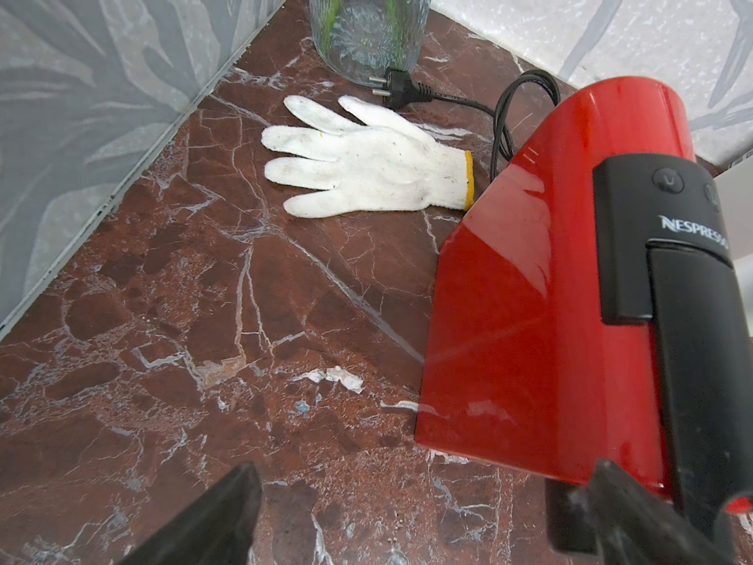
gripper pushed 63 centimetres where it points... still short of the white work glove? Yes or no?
no
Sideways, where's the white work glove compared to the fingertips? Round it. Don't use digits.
five centimetres left
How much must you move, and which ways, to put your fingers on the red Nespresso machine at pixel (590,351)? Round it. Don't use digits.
six centimetres right, one centimetre up and four centimetres forward
